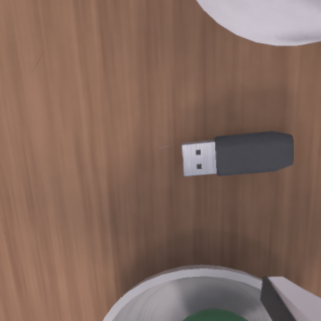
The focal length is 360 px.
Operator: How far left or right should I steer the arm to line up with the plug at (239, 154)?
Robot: The lateral offset of the plug at (239, 154) from the gripper fingertips is 0.039 meters right.
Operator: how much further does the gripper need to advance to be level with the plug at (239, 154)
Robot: The gripper's remaining advance to be level with the plug at (239, 154) is 0.039 meters.
